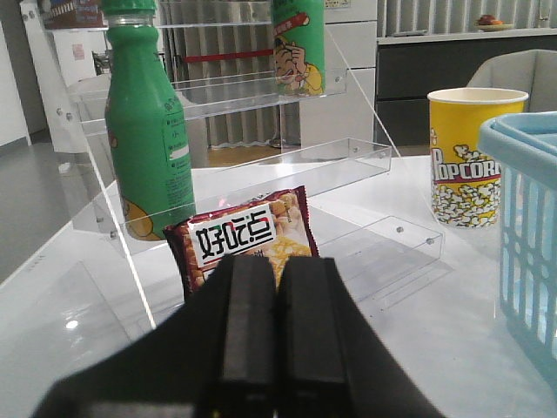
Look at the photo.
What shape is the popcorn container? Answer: It is a round cup that is wider at the top than at the bottom.
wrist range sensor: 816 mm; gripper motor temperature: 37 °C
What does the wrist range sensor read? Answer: 816 mm
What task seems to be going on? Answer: Probably picking up or placing a snack packet
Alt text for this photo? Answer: A dark gripper points toward a snack packet by a clear shelf, with a green bottle, a yellow popcorn cup and a light blue basket nearby.
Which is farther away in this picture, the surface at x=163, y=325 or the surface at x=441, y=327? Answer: The surface at x=441, y=327.
